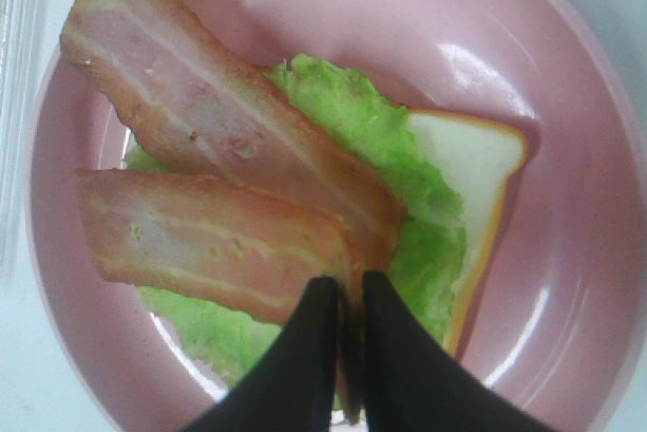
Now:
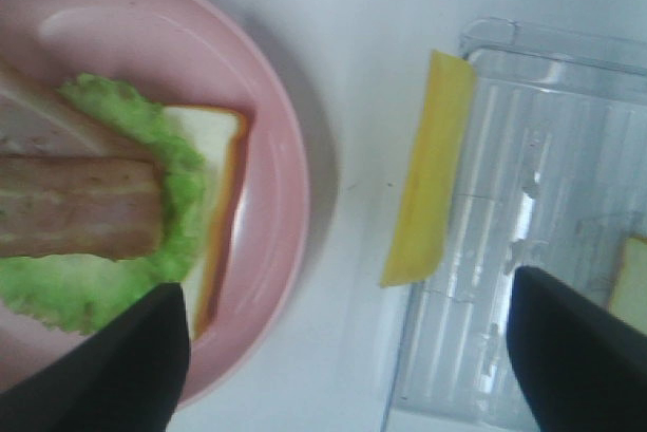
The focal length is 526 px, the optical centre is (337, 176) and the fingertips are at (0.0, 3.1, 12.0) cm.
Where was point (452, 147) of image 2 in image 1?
out of view
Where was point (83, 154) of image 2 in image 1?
[294, 171]
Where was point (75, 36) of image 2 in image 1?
[291, 0]
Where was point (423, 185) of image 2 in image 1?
out of view
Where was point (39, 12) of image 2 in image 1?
out of view
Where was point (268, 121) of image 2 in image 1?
[563, 148]
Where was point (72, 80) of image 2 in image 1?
[286, 64]
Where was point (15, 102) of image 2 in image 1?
[214, 89]
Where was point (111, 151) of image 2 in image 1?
[331, 172]
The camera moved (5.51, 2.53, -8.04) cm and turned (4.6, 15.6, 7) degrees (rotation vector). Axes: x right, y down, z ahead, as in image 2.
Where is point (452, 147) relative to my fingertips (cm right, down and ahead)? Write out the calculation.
Same point in image 1: out of view, so can't triangulate
Depth ≈ 20.1 cm
Right of the camera = (x - centre x) × depth / focal length = (452 - 337) × 20.1 / 526 = 4.4 cm
Down from the camera = (y - centre y) × depth / focal length = (147 - 176) × 20.1 / 526 = -1.1 cm
Offset = (right, down, depth) - fingertips = (4.4, -1.1, 20.1) - (0.0, 3.1, 12.0) = (4.4, -4.2, 8.1) cm
Is that point where the fingertips would close? no
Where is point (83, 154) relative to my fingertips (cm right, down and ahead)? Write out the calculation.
Same point in image 1: (294, 171)
Lens distortion: small
With the camera's turn undone = (294, 171) rotated by (-4.6, -15.6, -7) degrees = (145, 229)
Disparity in y = 229 - 154 = 75 px
Pixels from centre = 229 - 176 = 53 px
Depth = (focal length × move down - pixels from centre × move ahead) / disparity = (526 × 2.53 - 53 × (-8.04)) / 75 = (1330.78 - (-426.12)) / 75 = 1756.9 / 75 = 23.4 cm
Right of the camera ≈ -11.2 cm
Down from the camera ≈ -0.9 cm
Offset = (right, down, depth) - fingertips = (-11.2, -0.9, 23.4) - (0.0, 3.1, 12.0) = (-11.2, -4.0, 11.4) cm
Is that point where the fingertips would close? no
